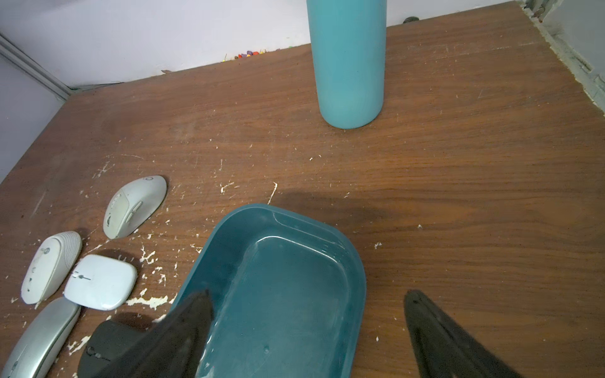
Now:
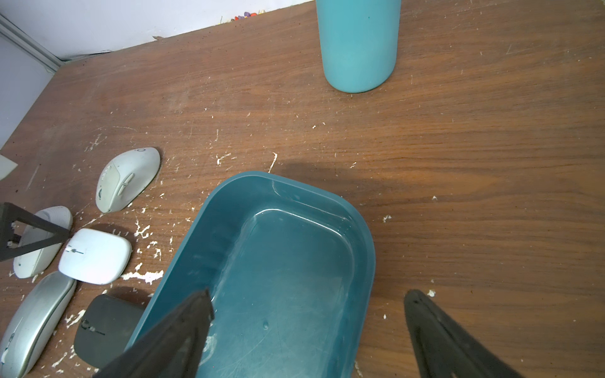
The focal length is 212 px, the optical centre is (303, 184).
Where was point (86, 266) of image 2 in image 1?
[92, 292]
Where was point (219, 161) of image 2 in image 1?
[223, 189]
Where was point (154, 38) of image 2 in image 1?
[162, 71]
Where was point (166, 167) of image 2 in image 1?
[172, 195]
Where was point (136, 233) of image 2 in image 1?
[142, 259]
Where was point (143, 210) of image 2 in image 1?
[149, 236]
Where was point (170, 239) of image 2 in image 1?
[175, 265]
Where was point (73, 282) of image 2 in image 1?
[78, 308]
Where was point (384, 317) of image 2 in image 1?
[376, 339]
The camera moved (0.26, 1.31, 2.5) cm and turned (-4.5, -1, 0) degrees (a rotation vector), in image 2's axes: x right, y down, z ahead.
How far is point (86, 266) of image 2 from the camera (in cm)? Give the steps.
In image 1: (92, 292)
Lens distortion: small, but non-square pixels can throw off triangulation
Estimated depth ≈ 26.3 cm
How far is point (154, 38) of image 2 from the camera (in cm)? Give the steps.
In image 1: (162, 71)
Lens distortion: small, but non-square pixels can throw off triangulation
Estimated depth ≈ 51.5 cm
